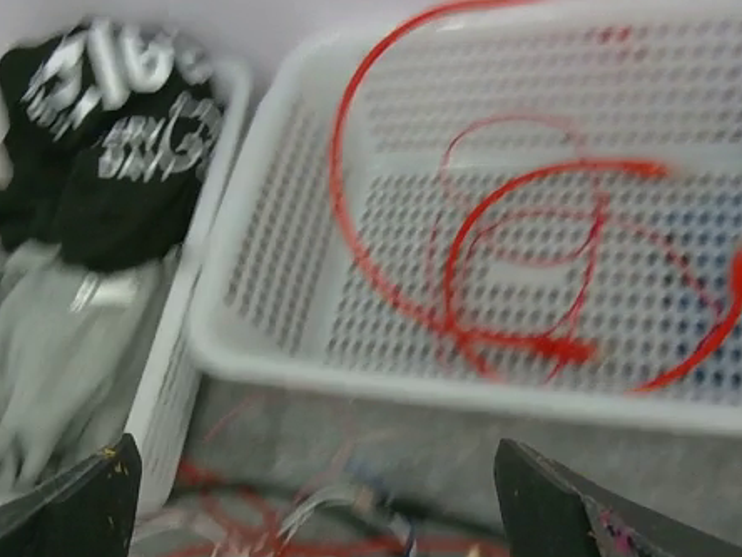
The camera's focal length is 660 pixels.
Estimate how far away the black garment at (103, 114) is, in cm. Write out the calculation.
Actual span ≈ 15.4 cm
Opposite edges: (63, 260), (129, 25)
Apparent span = √((129 - 63)² + (260 - 25)²) = 244 px
Depth = focal length × actual span / apparent span = 660 × 15.4 / 244 = 41.7 cm
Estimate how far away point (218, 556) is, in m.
0.42
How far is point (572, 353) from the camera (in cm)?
39.7
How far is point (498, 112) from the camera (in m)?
0.45
